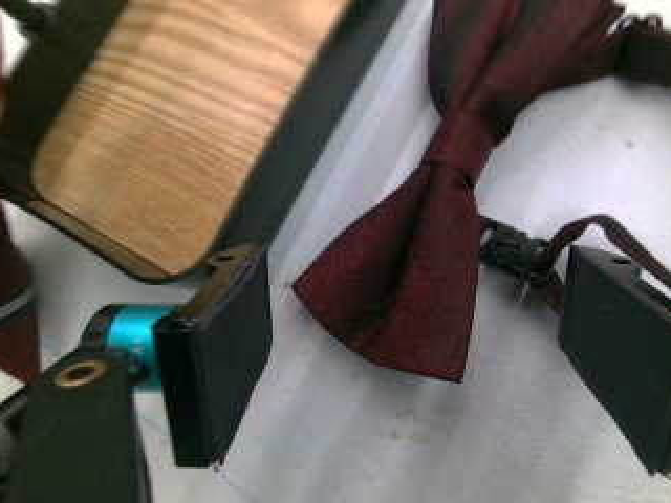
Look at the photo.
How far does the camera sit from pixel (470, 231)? Pixel (470, 231) has a depth from the camera of 11.2 cm.
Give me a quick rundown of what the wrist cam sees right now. A dark red bow tie with a strap and black clip lies on a white surface between two black gripper fingers. To the upper left is a black-rimmed item with a wood-look panel, and a shiny teal cylindrical object sits behind the left finger.
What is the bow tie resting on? The bow tie is lying on a white surface.
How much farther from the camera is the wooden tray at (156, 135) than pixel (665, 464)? The wooden tray at (156, 135) sits deeper in the scene than pixel (665, 464), by 9.7 cm.
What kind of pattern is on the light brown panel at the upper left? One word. Woodgrain
